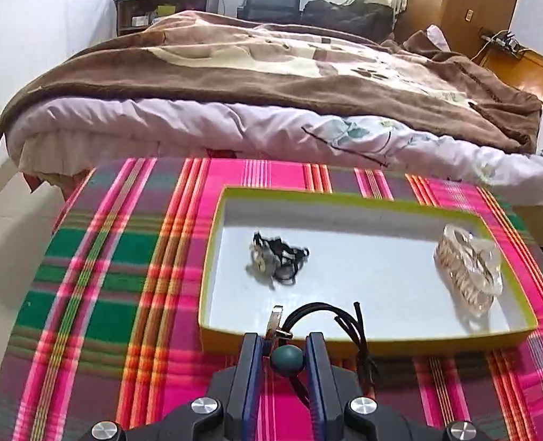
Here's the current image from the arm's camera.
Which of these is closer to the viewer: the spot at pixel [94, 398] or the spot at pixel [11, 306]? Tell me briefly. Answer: The spot at pixel [94, 398], I think.
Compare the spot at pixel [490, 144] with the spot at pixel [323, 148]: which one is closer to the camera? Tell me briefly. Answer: Looks like the spot at pixel [323, 148].
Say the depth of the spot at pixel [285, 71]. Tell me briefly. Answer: Roughly 89.3 cm from the viewpoint.
